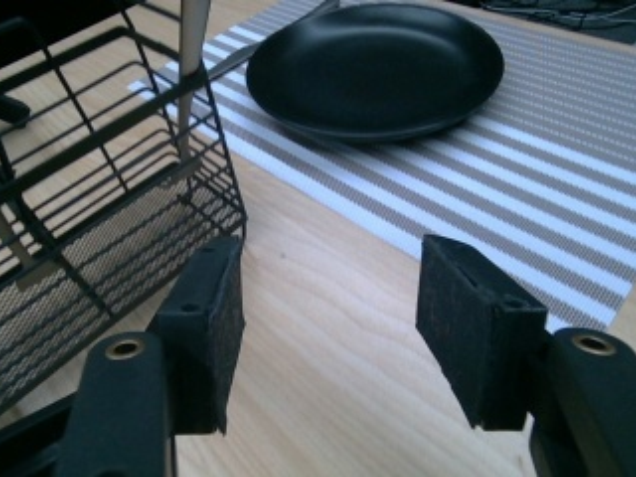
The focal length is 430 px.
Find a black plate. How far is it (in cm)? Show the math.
Pixel: (378, 68)
Edge pixels: (247, 73), (501, 73)
Size in the image = 501 − 247 = 254 px
Real size ≈ 20.8 cm
Depth = focal length × real size ÷ size in the image = 430 × 20.8 ÷ 254 = 35.2 cm
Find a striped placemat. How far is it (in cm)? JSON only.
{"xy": [571, 150], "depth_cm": 31.0}
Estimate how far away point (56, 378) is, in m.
0.243
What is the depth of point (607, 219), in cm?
26.9
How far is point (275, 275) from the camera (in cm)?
27.1
